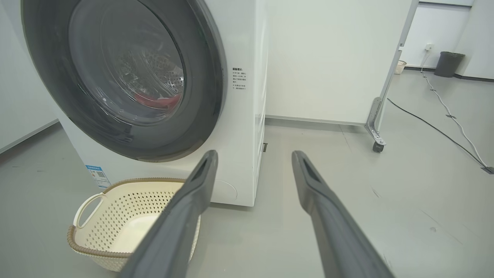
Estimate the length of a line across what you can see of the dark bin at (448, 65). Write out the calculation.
Actual size ≈ 26.1 cm
Edges: (445, 76), (453, 52)
Size in pixels = √((453 − 445)² + (76 − 52)²) = 25 px
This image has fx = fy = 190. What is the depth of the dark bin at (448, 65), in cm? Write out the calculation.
Distance = focal length × actual size ÷ size in pixels = 190 × 26.1 ÷ 25 = 198.4 cm
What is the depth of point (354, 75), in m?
0.90
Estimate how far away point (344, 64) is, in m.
0.88
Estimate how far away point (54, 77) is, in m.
0.44
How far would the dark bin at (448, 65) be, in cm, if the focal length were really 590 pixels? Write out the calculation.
Distance = focal length × actual size ÷ size in pixels = 590 × 26.1 ÷ 25 = 616.0 cm
